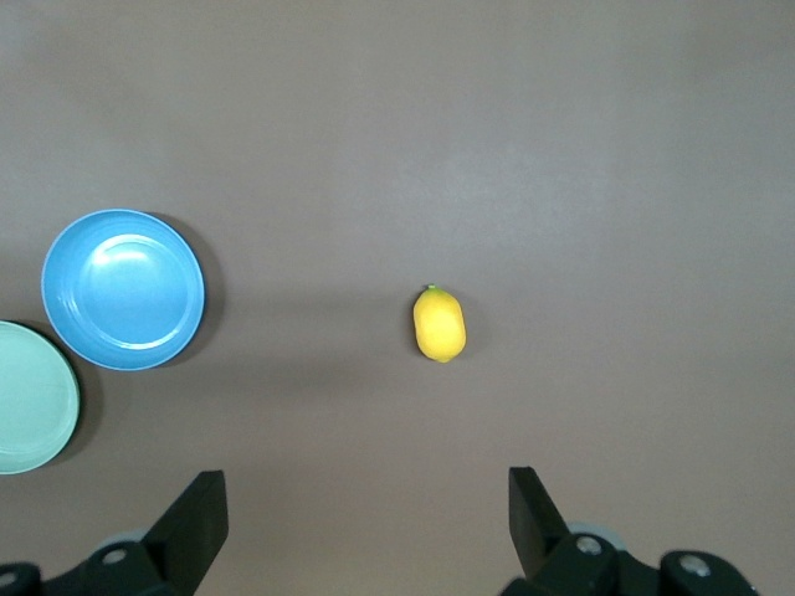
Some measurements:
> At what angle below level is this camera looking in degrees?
83 deg
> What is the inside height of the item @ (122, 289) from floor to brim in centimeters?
1.7 cm
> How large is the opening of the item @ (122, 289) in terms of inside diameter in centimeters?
18.3 cm
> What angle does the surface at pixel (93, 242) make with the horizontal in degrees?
18 deg
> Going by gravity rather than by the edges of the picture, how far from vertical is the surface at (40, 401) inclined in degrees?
89 deg
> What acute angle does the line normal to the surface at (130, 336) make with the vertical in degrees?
4 deg
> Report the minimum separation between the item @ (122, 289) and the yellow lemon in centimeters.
25.7 cm
